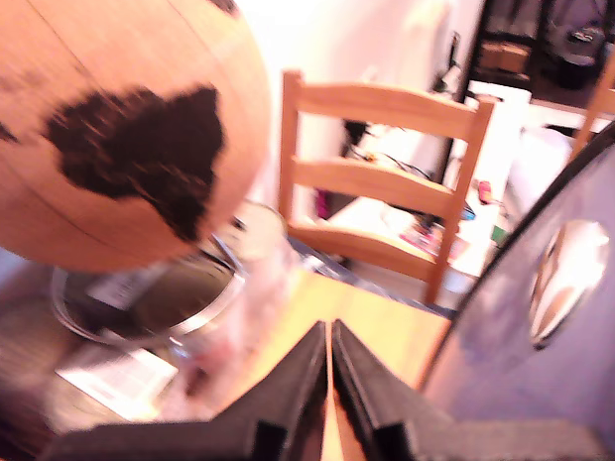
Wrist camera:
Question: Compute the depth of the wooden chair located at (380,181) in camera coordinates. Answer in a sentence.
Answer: It's roughly 73.9 centimetres from the lens.

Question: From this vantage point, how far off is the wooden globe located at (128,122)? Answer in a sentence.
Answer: It's roughly 24.1 centimetres from the lens.

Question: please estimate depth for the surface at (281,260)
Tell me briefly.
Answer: 51.3 centimetres or so.

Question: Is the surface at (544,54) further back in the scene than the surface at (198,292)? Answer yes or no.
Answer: Yes.

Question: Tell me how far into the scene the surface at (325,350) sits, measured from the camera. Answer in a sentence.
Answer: Its depth is about 11.2 centimetres.

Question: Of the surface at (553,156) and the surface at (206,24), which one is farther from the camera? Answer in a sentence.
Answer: The surface at (553,156) is more distant.

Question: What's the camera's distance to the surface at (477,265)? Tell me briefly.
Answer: Somewhere near 106.6 centimetres.

